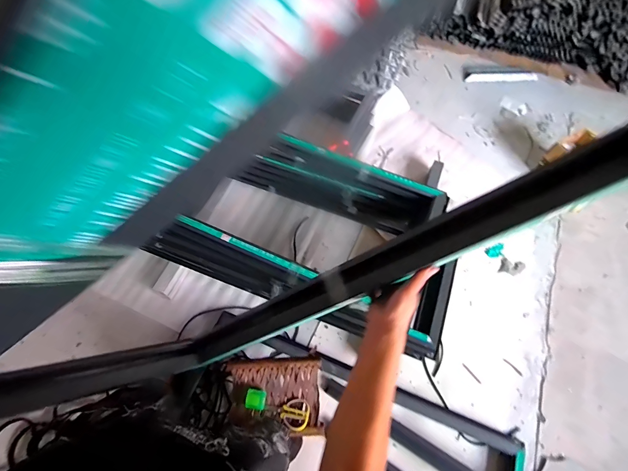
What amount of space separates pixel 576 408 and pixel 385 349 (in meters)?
1.54

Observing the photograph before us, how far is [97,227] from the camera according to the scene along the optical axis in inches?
4.52

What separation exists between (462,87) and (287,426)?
2393 millimetres

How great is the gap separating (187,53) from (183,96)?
0.037 ft

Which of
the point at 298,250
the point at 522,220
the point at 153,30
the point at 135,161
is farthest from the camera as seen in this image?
the point at 298,250

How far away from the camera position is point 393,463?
1274 mm

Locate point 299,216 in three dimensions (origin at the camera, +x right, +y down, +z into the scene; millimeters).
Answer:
(-75, -100, 1784)

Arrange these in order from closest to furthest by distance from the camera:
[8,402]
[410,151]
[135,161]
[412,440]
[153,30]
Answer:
[153,30], [135,161], [8,402], [412,440], [410,151]

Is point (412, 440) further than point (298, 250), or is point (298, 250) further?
point (298, 250)

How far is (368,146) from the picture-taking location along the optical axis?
6.766ft

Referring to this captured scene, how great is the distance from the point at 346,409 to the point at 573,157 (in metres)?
0.45

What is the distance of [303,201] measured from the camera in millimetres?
1635

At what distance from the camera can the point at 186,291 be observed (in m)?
1.55

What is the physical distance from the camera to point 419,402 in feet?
4.61

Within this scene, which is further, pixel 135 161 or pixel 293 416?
pixel 293 416

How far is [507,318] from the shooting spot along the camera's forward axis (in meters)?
1.59

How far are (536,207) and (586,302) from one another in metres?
1.69

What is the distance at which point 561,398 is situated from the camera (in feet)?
4.98

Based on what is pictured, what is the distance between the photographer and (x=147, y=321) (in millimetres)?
1481

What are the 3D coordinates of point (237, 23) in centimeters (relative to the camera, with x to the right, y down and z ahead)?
(-1.5, -4.2, 6.7)

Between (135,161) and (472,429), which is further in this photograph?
(472,429)

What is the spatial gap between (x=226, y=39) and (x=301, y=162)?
1398mm

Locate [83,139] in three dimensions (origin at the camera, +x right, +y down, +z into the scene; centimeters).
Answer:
(-5.4, -2.3, 7.9)
